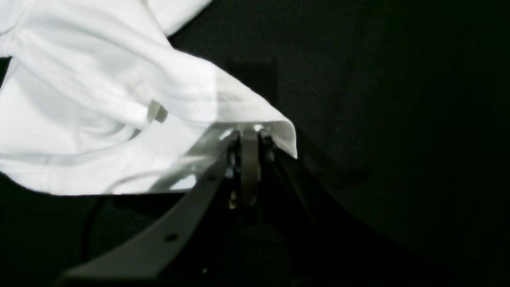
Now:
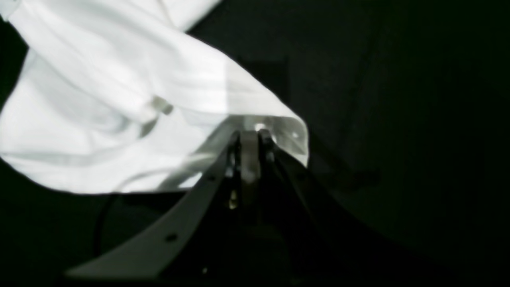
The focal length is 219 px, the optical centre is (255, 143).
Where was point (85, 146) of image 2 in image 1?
[74, 147]
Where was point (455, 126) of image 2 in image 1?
[435, 127]
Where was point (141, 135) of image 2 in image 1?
[131, 137]
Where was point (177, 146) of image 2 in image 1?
[165, 147]
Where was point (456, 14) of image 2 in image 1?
[436, 20]
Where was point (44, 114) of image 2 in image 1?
[29, 117]
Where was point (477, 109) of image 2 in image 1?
[456, 110]
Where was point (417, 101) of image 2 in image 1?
[400, 103]
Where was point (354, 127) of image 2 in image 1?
[340, 128]
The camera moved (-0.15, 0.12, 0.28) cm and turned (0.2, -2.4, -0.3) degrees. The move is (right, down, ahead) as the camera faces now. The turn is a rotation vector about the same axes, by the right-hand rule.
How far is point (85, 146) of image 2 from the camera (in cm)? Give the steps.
Same point in image 1: (74, 147)
Lens distortion: small
Without the rotation = (74, 147) rotated by (-0.2, 2.4, 0.3) degrees = (89, 147)
Shift in x = 89 − 85 = 4 px, too small to triangulate
Estimated depth ≈ 11.5 cm
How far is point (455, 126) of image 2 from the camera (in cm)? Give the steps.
Same point in image 1: (435, 127)
Lens distortion: small
Without the rotation = (435, 127) rotated by (-0.2, 2.4, 0.3) degrees = (451, 128)
Shift in x = 451 − 455 = -4 px, too small to triangulate
Estimated depth ≈ 18.7 cm
